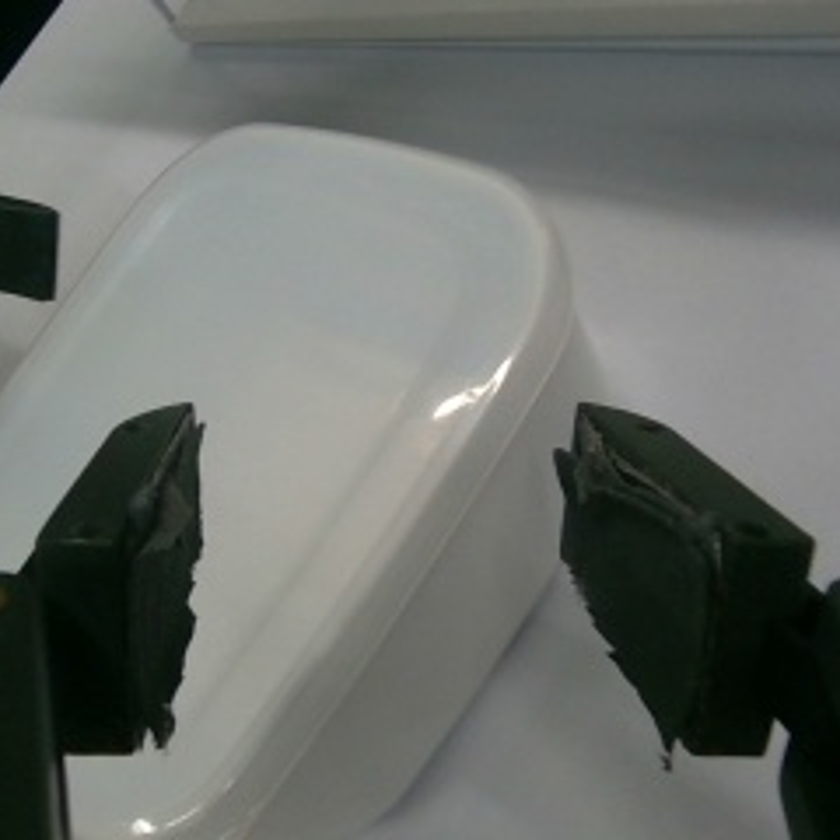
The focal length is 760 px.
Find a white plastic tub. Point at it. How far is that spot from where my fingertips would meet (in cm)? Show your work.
Where the fingertips would meet: pixel (380, 463), depth ~ 11.2 cm
White plastic tub: pixel (323, 288), depth ~ 13.2 cm
Forward = object depth - fingertip depth = 13.2 - 11.2 = 2.0 cm
Right of the fingertips ~ -0.8 cm
Down from the fingertips ~ -2.9 cm
Straight-line distance = sqrt(forward**2 + right**2 + down**2) = sqrt(2.0**2 + (-0.8)**2 + (-2.9)**2) = 3.6 cm
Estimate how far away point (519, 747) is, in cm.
14.5
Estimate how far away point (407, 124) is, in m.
0.239
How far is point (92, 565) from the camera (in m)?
0.068
